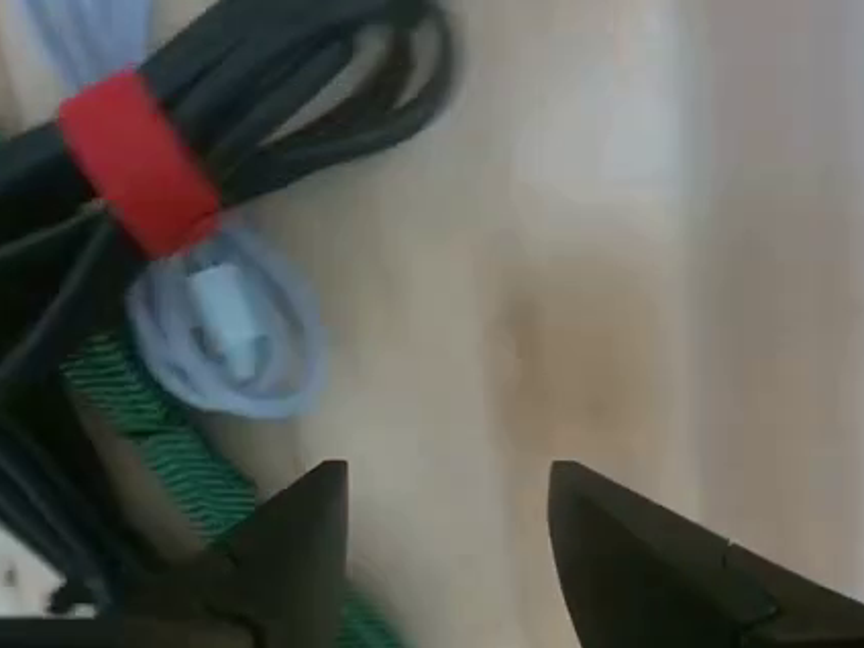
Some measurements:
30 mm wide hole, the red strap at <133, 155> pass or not Yes
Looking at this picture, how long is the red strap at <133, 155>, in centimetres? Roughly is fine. close to 3 cm
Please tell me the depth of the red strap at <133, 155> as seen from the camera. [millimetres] It's roughly 98 mm from the lens.
